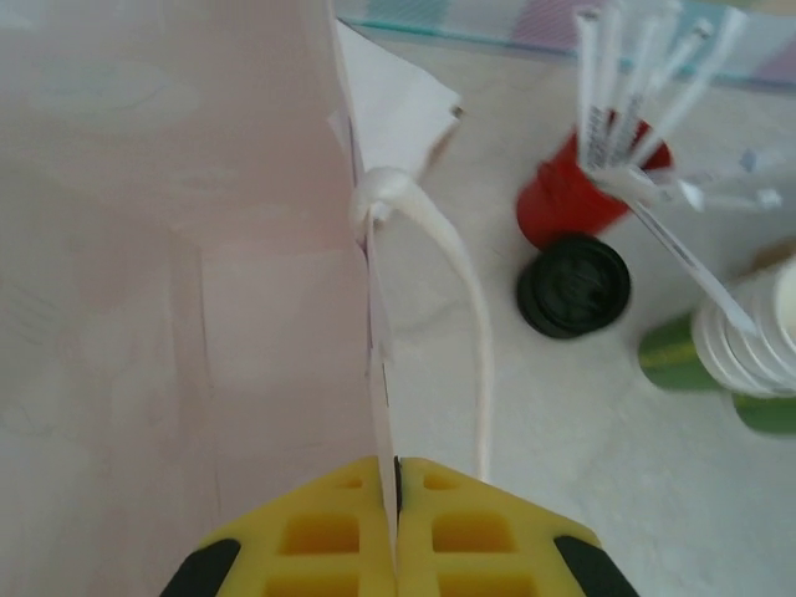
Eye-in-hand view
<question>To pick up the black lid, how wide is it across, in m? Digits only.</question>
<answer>0.099</answer>
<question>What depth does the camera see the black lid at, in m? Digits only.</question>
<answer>0.450</answer>
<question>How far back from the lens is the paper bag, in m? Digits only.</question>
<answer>0.354</answer>
